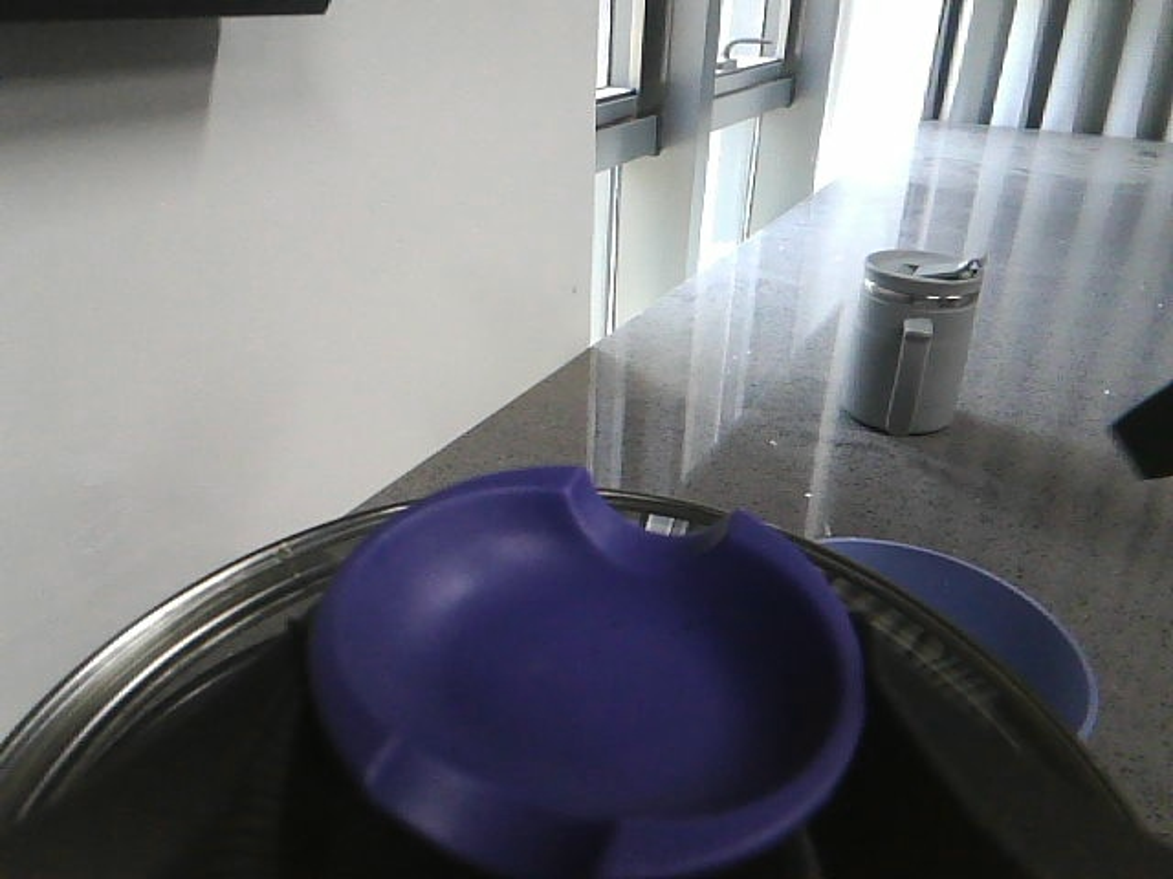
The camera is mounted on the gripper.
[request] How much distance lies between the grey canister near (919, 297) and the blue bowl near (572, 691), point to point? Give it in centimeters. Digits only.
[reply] 60.1
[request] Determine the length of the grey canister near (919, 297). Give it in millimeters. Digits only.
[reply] 144
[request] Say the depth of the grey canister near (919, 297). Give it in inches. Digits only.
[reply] 25.4
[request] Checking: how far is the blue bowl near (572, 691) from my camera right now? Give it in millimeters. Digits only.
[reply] 104
